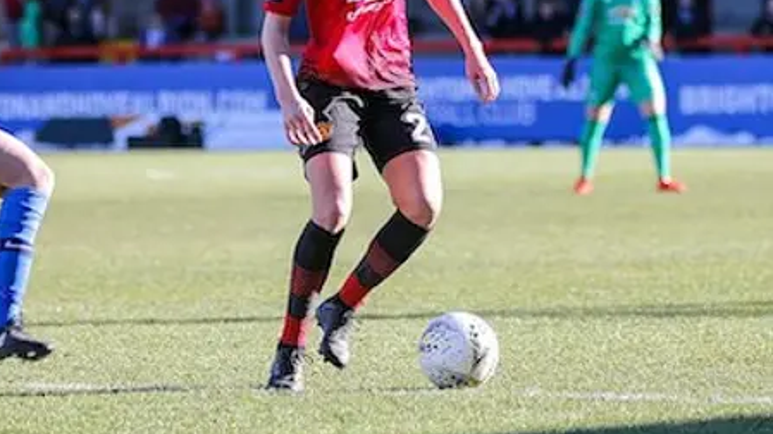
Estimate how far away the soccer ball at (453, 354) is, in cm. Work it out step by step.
Opposite edges: (417, 350), (499, 350)
Real size ~ 29.1 cm
Size in pixels = 499 - 417 = 82 px
Focal length ~ 4300 px
Depth = focal length * real size / size in pixels = 4300 * 29.1 / 82 = 1526.0 cm
